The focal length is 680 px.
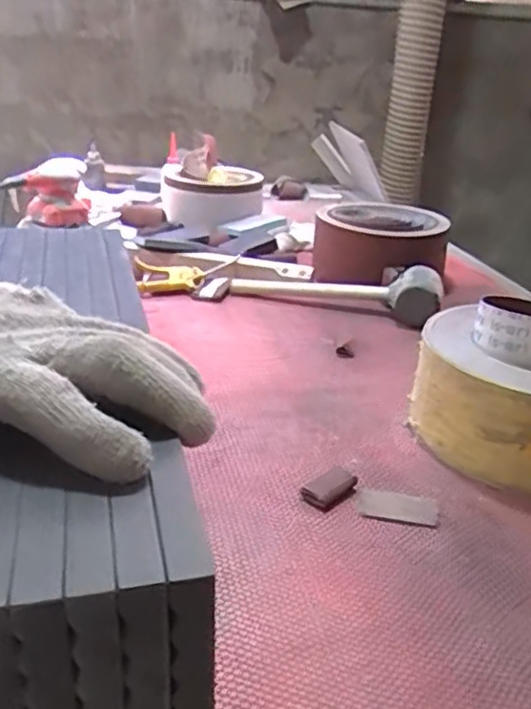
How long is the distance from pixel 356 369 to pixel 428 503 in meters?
0.311

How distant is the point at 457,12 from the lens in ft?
7.096

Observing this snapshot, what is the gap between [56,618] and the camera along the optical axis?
202mm

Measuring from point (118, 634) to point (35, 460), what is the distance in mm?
79

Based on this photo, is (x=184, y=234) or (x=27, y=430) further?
(x=184, y=234)

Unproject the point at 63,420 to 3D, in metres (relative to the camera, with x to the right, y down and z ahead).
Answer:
(-0.074, 0.024, 0.252)

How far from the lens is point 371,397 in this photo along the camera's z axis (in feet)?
2.800

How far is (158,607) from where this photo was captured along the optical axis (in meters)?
0.210

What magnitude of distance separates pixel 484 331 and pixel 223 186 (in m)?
0.976

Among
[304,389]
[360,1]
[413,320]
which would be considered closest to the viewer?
[304,389]

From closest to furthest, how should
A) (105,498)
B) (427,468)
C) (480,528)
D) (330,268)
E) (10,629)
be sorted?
(10,629), (105,498), (480,528), (427,468), (330,268)

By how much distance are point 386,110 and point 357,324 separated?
1.450m

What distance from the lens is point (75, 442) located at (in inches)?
9.94

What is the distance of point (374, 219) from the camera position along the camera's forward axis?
4.160 ft

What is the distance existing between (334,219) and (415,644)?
850mm

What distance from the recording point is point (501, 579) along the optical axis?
562 millimetres

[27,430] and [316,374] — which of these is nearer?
[27,430]

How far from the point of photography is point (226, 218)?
1574mm

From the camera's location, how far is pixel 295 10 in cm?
217.4

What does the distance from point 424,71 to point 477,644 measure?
6.365 ft

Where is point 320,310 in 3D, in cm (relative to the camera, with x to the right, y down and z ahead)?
(9.1, -7.1, 110.7)

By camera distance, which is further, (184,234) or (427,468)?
(184,234)

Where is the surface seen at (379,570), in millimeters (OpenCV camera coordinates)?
(97, 182, 569)
